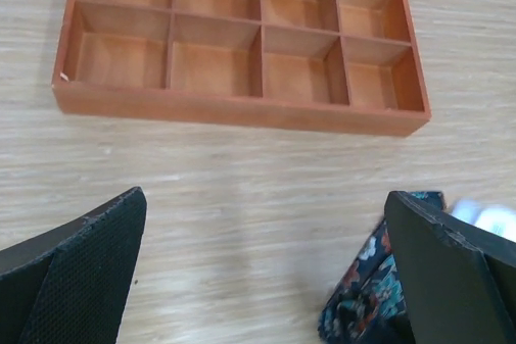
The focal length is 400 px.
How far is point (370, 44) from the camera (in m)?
0.425
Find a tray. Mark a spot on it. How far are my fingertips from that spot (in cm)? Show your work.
Where the fingertips would meet: pixel (268, 202), depth ≈ 14.9 cm
Tray: pixel (312, 13), depth ≈ 46.6 cm
Ahead = object depth − fingertip depth = 46.6 − 14.9 = 31.7 cm
Right of the fingertips ≈ 4.3 cm
Down from the fingertips ≈ -18.1 cm
Total distance = √(ahead² + right² + down²) = √(31.7² + 4.3² + (-18.1)²) = 36.8 cm
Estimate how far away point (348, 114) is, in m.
0.381
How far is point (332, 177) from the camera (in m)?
0.399
